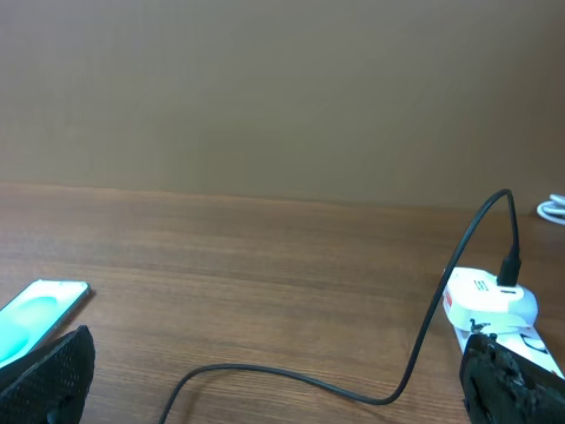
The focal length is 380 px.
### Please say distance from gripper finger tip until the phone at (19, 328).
36.0 cm, roughly.

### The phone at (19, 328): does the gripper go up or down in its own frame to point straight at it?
Shift down.

